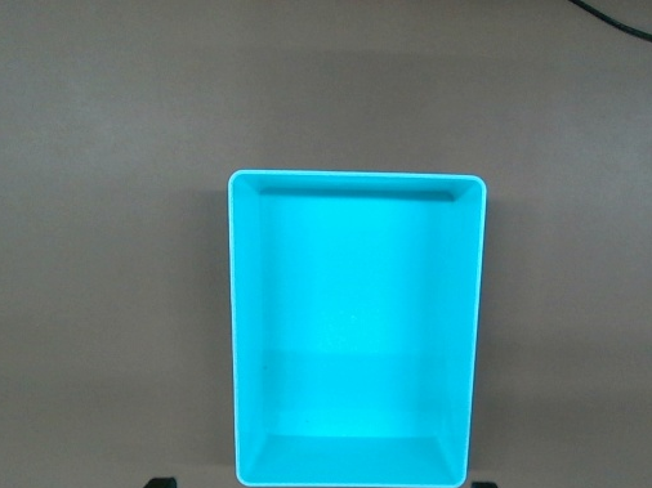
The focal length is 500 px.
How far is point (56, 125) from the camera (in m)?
0.540
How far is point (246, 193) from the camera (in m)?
0.500
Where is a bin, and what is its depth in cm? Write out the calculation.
Location: (357, 178)
Opposite edges: (232, 328), (477, 331)
Span in the image = √((477 − 232)² + (331 − 328)²) = 245 px
True span ≈ 23.6 cm
Distance = focal length × true span / span in the image = 500 × 23.6 / 245 = 48.2 cm
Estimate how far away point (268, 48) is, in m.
0.528
